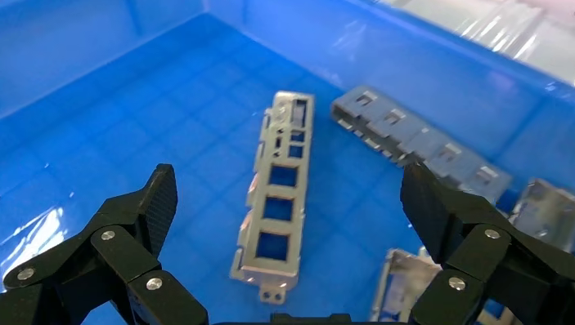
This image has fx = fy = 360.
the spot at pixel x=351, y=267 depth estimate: 20 cm
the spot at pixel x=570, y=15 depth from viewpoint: 36 cm
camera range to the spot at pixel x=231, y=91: 27 cm
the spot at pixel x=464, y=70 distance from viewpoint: 21 cm
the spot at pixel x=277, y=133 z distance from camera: 22 cm
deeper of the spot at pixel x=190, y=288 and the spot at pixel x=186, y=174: the spot at pixel x=186, y=174
